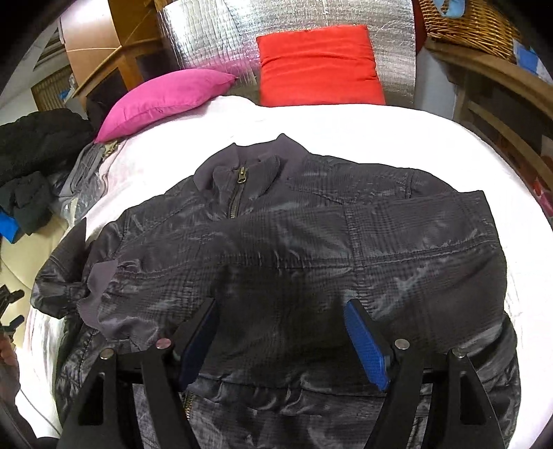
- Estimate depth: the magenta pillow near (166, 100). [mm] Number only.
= 357
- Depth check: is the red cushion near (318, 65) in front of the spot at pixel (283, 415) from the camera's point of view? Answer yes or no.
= no
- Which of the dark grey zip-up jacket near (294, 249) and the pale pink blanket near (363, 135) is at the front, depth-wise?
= dark grey zip-up jacket
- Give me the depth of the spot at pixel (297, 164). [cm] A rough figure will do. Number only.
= 26
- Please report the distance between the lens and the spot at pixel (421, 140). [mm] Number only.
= 302
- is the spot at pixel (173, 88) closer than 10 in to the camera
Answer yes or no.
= no
